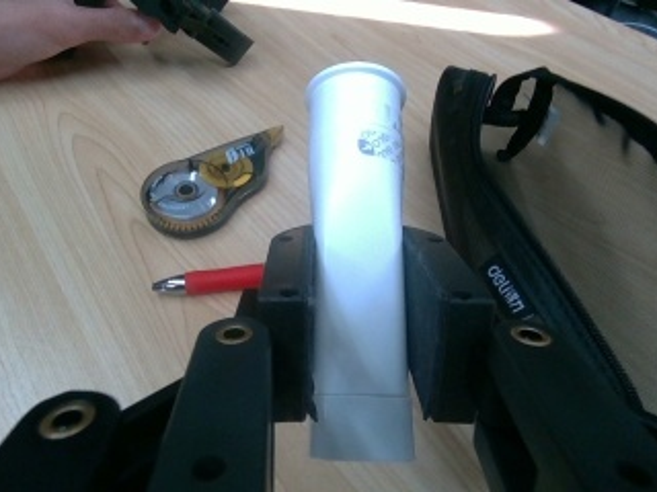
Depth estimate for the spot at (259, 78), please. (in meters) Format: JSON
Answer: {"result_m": 0.333}
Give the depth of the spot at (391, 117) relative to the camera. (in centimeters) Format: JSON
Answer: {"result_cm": 11.9}
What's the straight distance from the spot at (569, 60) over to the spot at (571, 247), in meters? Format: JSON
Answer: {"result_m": 0.217}
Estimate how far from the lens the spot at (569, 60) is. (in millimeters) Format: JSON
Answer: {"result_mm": 385}
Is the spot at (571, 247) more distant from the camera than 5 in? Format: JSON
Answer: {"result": true}
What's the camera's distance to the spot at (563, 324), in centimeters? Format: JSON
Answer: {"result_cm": 14.3}
